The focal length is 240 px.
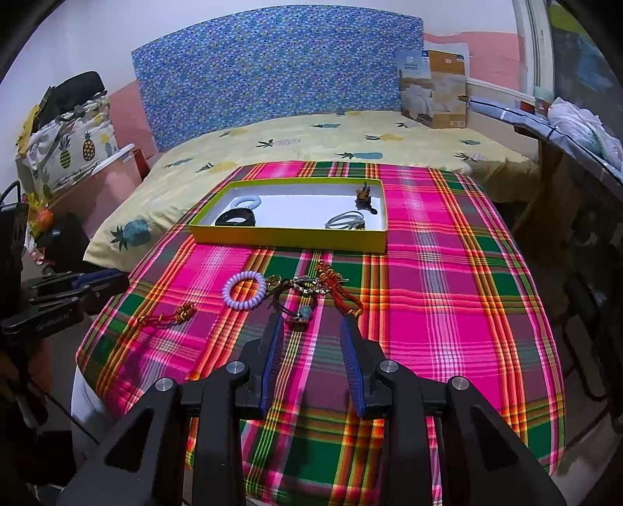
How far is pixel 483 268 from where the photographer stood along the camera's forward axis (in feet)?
0.813

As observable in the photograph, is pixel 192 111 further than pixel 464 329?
Yes

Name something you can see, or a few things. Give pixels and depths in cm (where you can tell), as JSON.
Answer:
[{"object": "red braided cord", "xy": [340, 290]}, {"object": "red knotted cord", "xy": [168, 317]}, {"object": "lilac coil band", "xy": [243, 290]}, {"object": "bead", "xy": [305, 313], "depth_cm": 22.4}]

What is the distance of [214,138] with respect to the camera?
119.3 cm

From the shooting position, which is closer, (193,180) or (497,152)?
(193,180)

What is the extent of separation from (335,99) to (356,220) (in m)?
1.412

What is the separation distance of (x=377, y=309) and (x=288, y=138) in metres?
1.024

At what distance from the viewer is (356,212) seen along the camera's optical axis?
35.0cm

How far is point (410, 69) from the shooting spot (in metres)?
1.036

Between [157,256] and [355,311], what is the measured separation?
1.017 ft

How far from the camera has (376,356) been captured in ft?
0.282

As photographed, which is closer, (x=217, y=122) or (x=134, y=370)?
(x=134, y=370)

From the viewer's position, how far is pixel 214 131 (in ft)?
4.257

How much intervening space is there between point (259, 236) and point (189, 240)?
0.134 m

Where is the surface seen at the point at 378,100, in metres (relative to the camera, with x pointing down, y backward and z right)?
(-1.107, -1.334, 0.472)

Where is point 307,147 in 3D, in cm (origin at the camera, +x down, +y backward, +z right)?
(-45.6, -88.4, -1.1)

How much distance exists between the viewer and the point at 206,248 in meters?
0.327

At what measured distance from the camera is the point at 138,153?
1.065m
